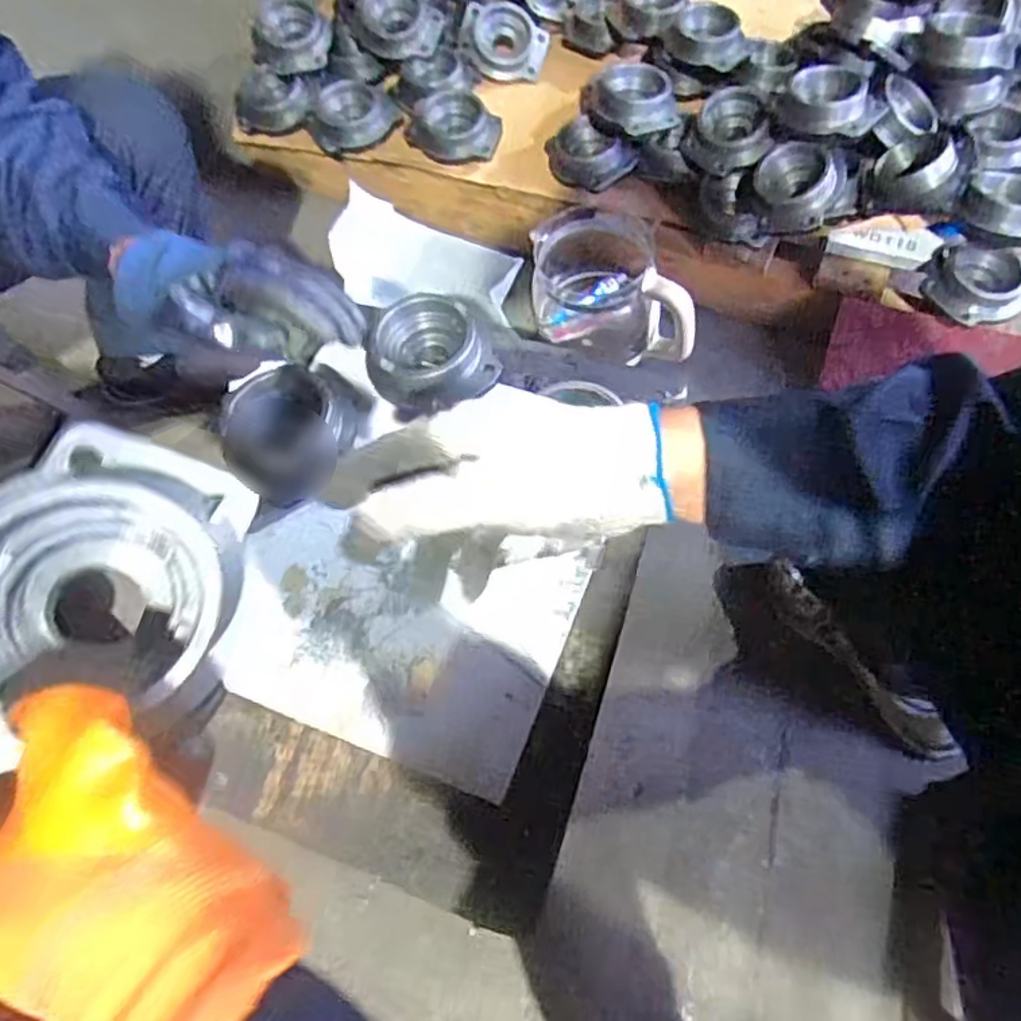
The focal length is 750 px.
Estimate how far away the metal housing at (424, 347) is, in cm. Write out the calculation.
Edges: (368, 376), (484, 330)
Actual span ≈ 10.3 cm
Span in the image = sqrt((484 - 368)^2 + (376 - 330)^2) = 125 px
Depth = focal length * actual span / span in the image = 750 * 10.3 / 125 = 61.8 cm
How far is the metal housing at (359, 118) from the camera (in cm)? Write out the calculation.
Edges: (306, 119), (401, 119)
Actual span ≈ 13.2 cm
Span in the image = 401 - 306 = 95 px
Depth = focal length * actual span / span in the image = 750 * 13.2 / 95 = 104.2 cm
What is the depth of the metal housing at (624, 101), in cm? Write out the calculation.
Edges: (582, 99), (676, 100)
Actual span ≈ 11.6 cm
Span in the image = sqrt((676 - 582)^2 + (100 - 99)^2) = 94 px
Depth = focal length * actual span / span in the image = 750 * 11.6 / 94 = 92.6 cm
